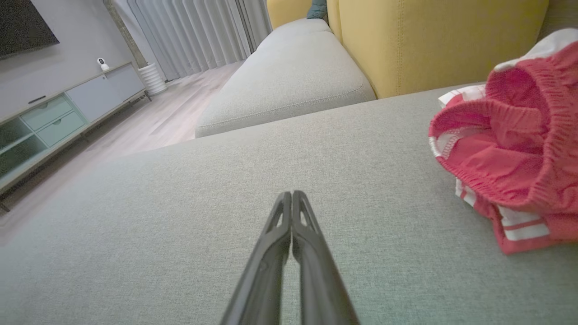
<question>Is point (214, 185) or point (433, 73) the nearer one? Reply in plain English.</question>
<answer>Point (214, 185) is nearer the lens.</answer>
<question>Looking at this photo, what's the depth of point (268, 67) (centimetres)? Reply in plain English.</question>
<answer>Maybe 87.2 cm.</answer>
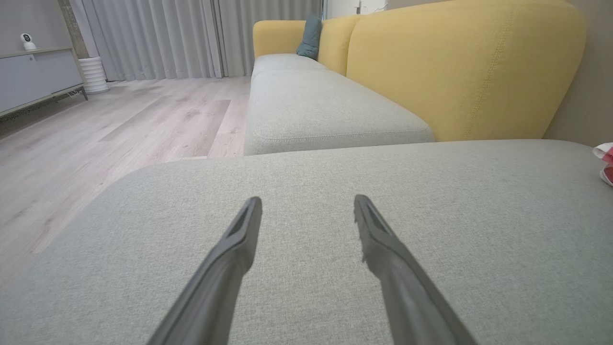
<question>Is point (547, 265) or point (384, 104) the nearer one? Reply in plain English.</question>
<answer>Point (547, 265) is nearer the lens.</answer>
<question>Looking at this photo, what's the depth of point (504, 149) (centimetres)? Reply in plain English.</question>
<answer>Maybe 45.7 cm.</answer>
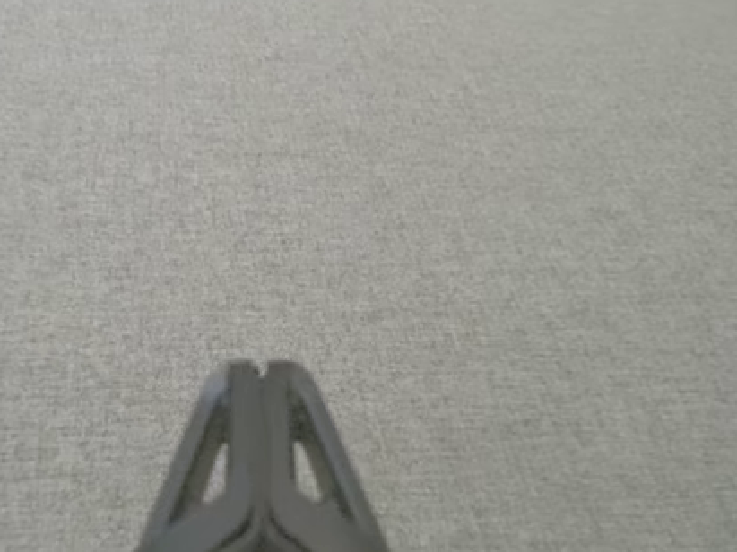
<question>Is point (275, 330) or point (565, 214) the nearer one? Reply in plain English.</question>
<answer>Point (275, 330) is nearer the lens.</answer>
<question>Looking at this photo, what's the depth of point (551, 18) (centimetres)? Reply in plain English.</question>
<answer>Maybe 38.5 cm.</answer>
